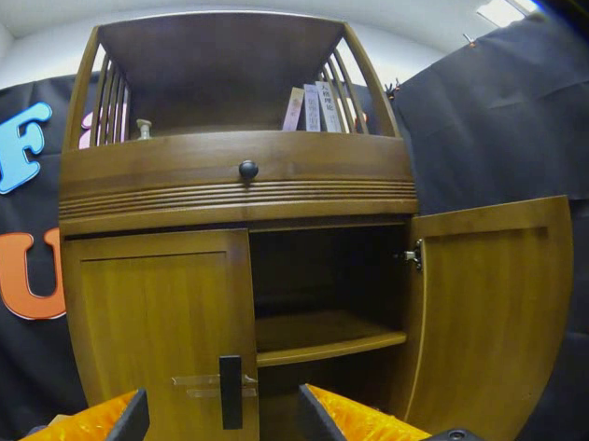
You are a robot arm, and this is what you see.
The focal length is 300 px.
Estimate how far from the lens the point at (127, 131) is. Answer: 631 mm
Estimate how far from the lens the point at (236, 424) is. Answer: 323 mm
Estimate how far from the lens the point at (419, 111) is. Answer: 1076 mm
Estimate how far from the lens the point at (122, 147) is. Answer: 347 mm
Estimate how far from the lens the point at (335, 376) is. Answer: 677 mm
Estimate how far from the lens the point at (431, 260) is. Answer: 397 mm
